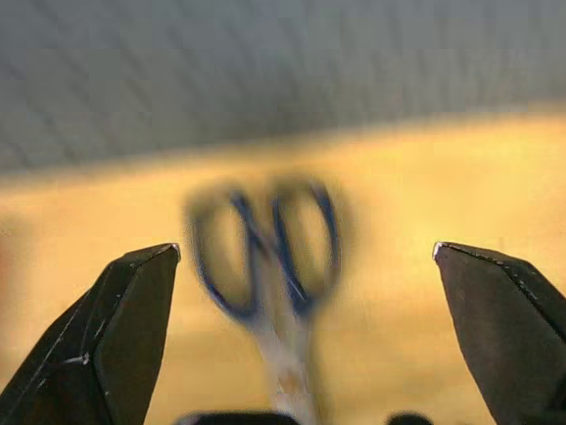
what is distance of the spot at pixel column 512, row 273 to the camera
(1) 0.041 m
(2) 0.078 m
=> (2)
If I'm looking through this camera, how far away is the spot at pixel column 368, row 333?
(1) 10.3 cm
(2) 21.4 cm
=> (2)
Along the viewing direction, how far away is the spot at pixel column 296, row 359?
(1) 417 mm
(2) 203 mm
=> (2)
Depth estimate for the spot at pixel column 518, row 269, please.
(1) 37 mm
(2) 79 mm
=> (2)
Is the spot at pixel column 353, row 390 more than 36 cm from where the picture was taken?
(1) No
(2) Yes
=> (1)
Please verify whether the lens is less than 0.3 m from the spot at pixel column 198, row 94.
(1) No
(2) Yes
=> (2)
